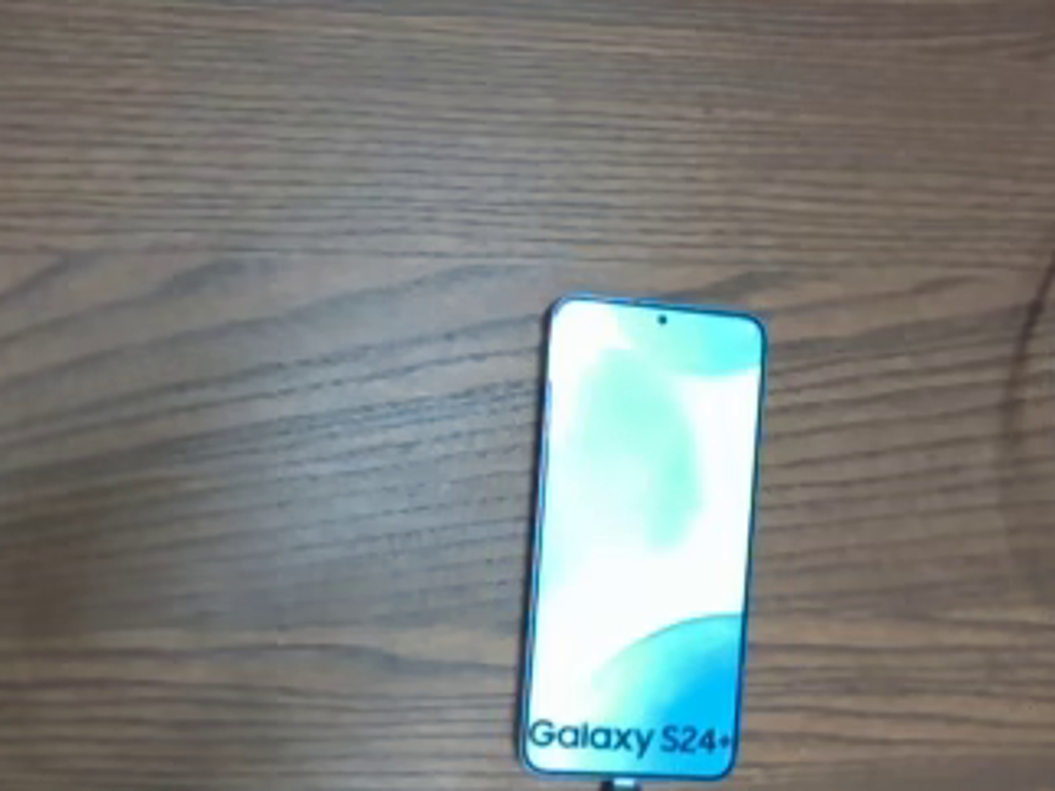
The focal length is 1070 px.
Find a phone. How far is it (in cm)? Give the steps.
Location: (638, 573)
Endpoints: (625, 775), (658, 306)
Span in pixels = sqrt((658 - 625)^2 + (775 - 306)^2) = 470 px
True span: about 15.6 cm
Distance from the camera = focal length * true span / span in pixels = 1070 * 15.6 / 470 = 35.5 cm
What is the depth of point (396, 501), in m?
0.35
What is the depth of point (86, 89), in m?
0.33
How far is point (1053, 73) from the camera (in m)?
0.38
